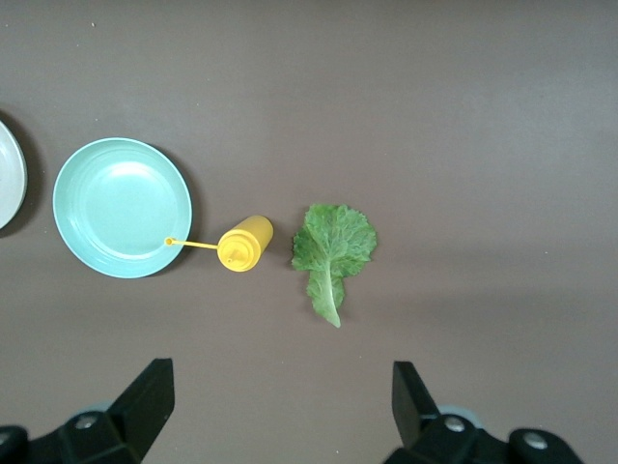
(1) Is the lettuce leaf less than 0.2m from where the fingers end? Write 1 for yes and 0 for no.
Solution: 0
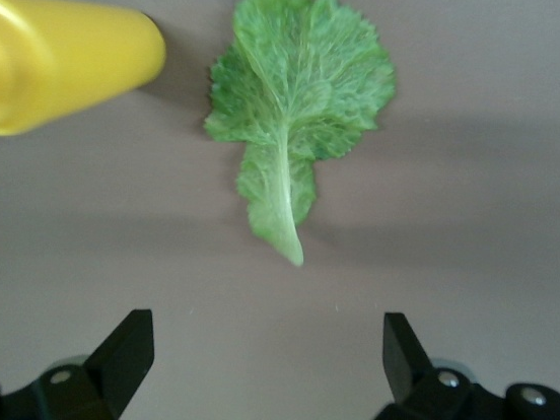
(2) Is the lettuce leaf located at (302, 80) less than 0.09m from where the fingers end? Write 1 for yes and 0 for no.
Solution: 0
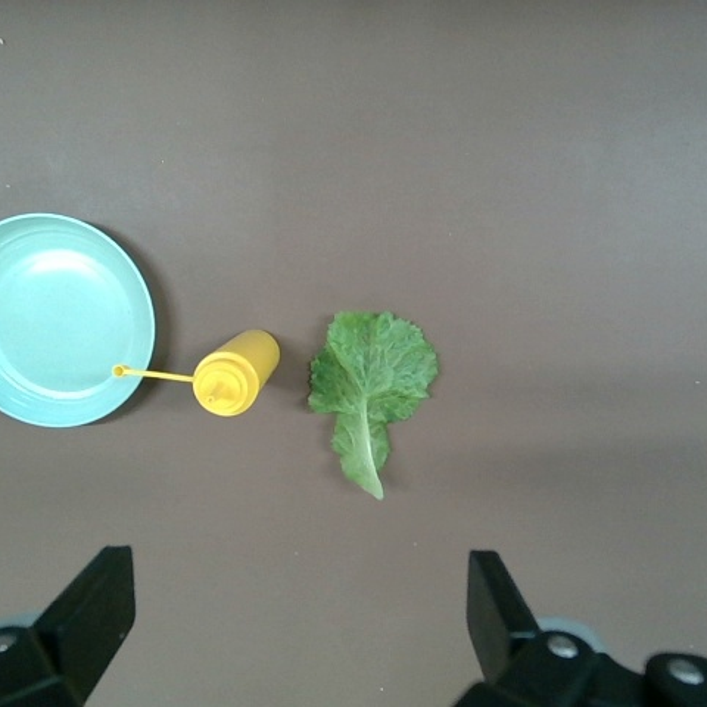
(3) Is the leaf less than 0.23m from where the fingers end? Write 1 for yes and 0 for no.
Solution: 0
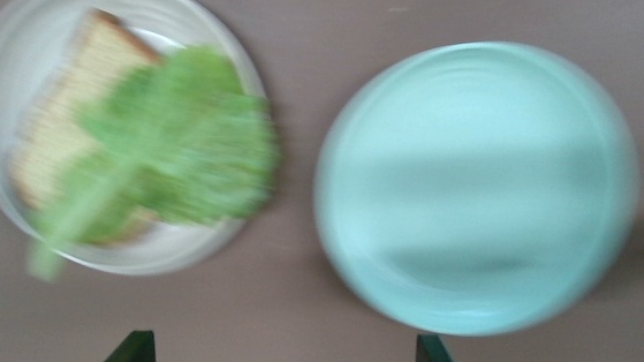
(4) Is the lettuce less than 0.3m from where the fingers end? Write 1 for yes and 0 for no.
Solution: 1
